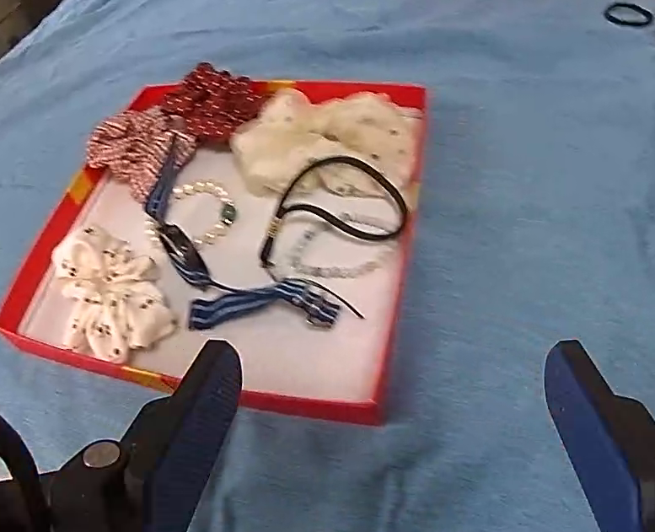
[request] I'd like the distance from the camera to the red tray located at column 315, row 401. In centimetres, please. Round it. Digits only.
[reply] 25
[request] depth of the surface at column 512, row 236
In centimetres, please. Round it. Digits only.
[reply] 32
[request] the surface at column 499, row 112 further than 22 cm from cam
[reply] yes
